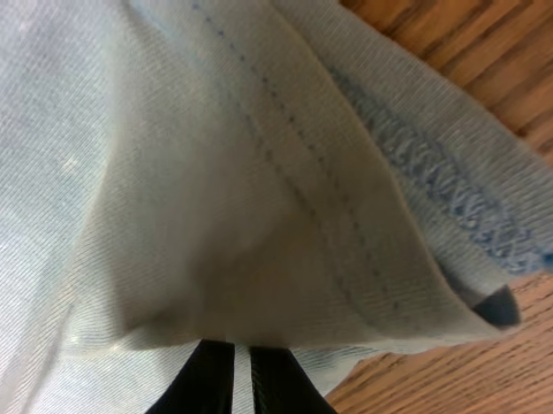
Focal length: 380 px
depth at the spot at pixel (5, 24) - 6.5 cm
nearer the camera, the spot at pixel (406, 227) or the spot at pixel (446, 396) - the spot at pixel (406, 227)
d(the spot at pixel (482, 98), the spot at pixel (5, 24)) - 9.0 cm
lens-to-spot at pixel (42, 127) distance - 7.5 cm
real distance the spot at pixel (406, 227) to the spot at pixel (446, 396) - 6.2 cm
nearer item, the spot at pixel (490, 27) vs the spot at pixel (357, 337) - the spot at pixel (490, 27)
